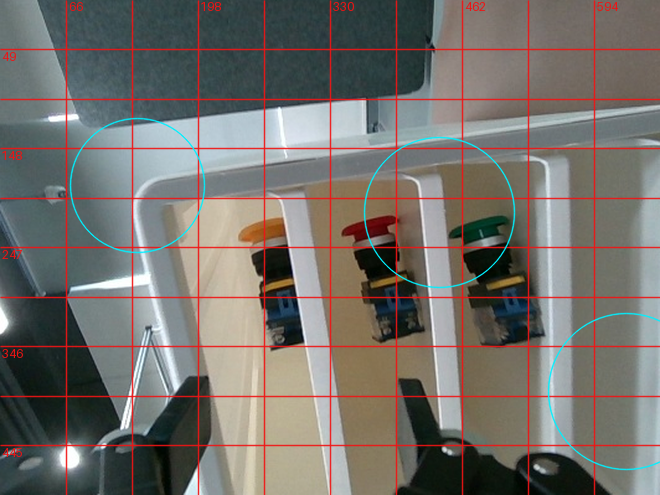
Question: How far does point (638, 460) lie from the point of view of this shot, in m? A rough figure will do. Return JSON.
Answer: {"answer_m": 0.31}

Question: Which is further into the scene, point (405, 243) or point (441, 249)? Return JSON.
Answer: {"answer": "point (405, 243)"}

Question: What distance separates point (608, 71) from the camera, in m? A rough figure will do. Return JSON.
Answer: {"answer_m": 0.32}

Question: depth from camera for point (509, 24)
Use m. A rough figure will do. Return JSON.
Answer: {"answer_m": 0.43}

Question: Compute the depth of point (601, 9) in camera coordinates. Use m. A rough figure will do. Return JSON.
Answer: {"answer_m": 0.32}

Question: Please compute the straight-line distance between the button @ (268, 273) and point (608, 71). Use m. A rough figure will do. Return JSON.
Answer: {"answer_m": 0.26}

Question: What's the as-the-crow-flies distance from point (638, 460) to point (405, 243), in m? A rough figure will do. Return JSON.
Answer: {"answer_m": 0.21}

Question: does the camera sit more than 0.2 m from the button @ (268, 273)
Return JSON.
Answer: {"answer": true}

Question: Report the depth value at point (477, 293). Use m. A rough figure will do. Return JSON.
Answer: {"answer_m": 0.30}

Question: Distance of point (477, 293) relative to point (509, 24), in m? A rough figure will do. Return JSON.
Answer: {"answer_m": 0.28}

